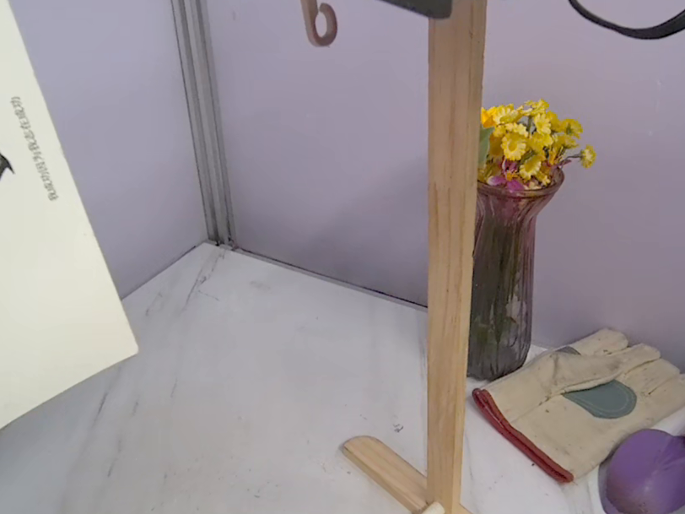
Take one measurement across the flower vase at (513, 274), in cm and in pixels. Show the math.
Real size ≈ 20.0 cm
Edge pixels: (505, 374), (520, 189)
Size in the image = √((520 - 505)² + (374 - 189)²) = 186 px
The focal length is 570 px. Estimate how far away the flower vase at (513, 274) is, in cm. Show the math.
Distance = focal length · real size / size in the image = 570 · 20.0 / 186 = 61.3 cm
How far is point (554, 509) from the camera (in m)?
0.51
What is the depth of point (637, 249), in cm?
65.7
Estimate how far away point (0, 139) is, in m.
0.16
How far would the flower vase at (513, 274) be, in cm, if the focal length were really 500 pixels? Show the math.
Distance = focal length · real size / size in the image = 500 · 20.0 / 186 = 53.8 cm
